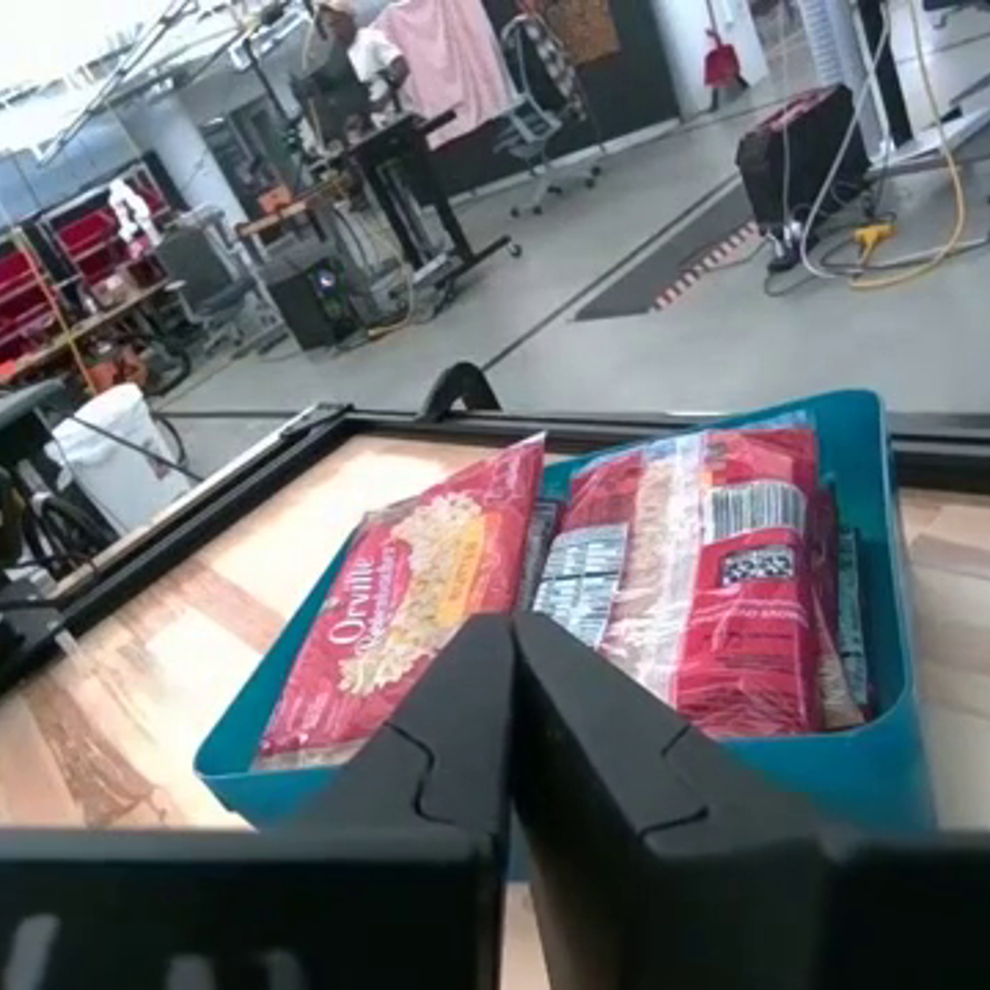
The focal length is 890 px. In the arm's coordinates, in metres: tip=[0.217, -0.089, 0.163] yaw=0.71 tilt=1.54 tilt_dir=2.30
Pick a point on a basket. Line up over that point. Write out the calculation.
Basket: pixel (853, 743)
Where the gripper would land: below the picture
Error right in the picture ≈ 0.050 m
Error up in the picture ≈ 0.092 m
Picture right, in the arm's axes = (cos(yaw), sin(yaw)) = (cos(0.71), sin(0.71)) = (0.758, 0.652)
Picture up, in the arm's axes = (-sin(yaw), cos(yaw)) = (-0.652, 0.758)
Move = error right × picture right + error up × picture up = 0.050 × (0.758, 0.652) + 0.092 × (-0.652, 0.758) = (-0.022, 0.102) m
Target = tip + move = (0.217, -0.089) + (-0.022, 0.102) = (0.195, 0.013) m
Length of the move = √((-0.022)² + 0.102²) = 0.104 m
Lined up already (within 0.02 m)? 0.104 ≥ 0.02, so no
